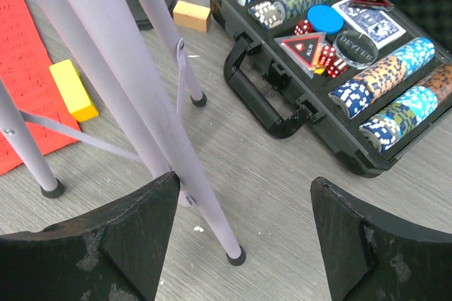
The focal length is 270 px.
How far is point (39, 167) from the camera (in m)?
0.221
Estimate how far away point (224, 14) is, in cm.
37.0
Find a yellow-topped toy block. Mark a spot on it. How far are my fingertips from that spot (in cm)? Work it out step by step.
Where the fingertips would meet: pixel (243, 182), depth ≈ 14.9 cm
Yellow-topped toy block: pixel (78, 101), depth ≈ 31.5 cm
Ahead = object depth − fingertip depth = 31.5 − 14.9 = 16.6 cm
Right of the fingertips ≈ -19.6 cm
Down from the fingertips ≈ -7.5 cm
Total distance = √(ahead² + right² + down²) = √(16.6² + (-19.6)² + (-7.5)²) = 26.8 cm
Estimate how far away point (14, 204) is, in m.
0.286
